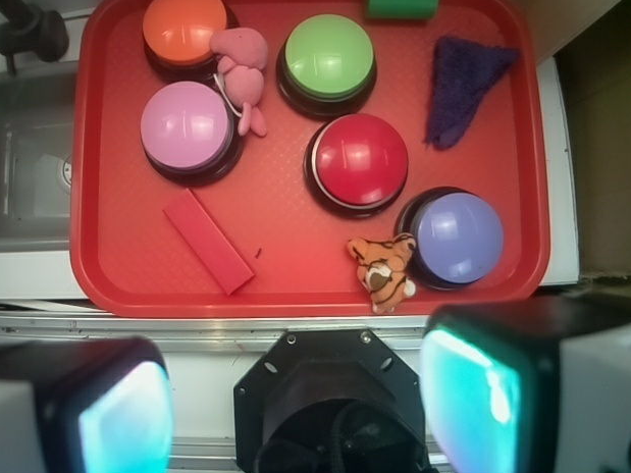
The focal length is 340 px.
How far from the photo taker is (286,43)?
0.870ft

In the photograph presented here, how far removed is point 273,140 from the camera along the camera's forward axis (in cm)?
29.1

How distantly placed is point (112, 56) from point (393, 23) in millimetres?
259

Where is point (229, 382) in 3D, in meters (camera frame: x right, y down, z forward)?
(-0.072, 0.124, 0.278)

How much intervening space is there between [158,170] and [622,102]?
390 mm

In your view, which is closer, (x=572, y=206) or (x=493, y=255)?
(x=493, y=255)

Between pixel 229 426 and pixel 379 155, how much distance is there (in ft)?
0.84

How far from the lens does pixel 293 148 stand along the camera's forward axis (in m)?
0.29

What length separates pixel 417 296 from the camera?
0.939ft

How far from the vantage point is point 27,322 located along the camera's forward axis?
268 mm

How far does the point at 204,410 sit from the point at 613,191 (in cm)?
39.8

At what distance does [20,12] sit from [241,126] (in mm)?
215

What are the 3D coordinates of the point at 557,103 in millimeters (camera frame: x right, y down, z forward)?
(233, -128, 313)

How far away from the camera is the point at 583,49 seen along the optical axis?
0.29m

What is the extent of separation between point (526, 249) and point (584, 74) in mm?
172

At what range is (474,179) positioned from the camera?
0.30 meters

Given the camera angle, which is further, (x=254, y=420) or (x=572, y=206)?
(x=572, y=206)

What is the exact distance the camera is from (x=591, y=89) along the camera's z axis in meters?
0.29

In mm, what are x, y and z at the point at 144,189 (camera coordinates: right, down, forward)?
(-147, -41, 280)

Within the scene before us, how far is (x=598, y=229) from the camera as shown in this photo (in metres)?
0.29
